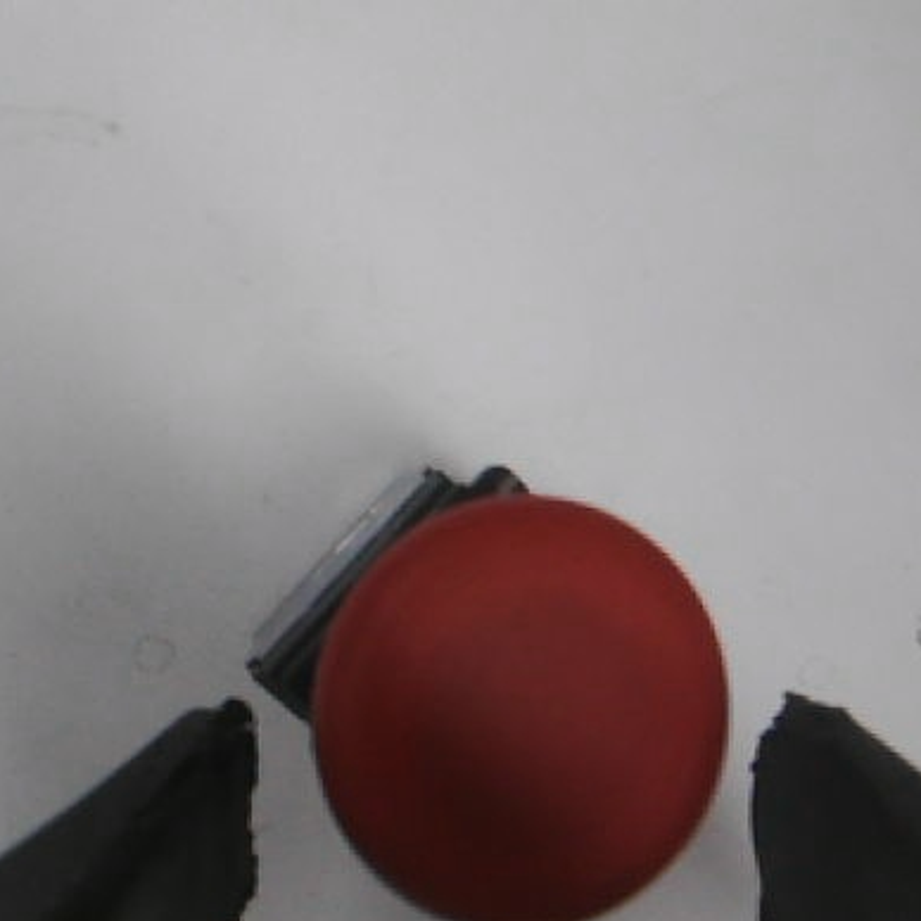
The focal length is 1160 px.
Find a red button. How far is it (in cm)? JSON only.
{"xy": [518, 718], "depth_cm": 10.3}
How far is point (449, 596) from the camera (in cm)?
10.2
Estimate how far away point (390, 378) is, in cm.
17.6
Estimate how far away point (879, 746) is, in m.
0.110
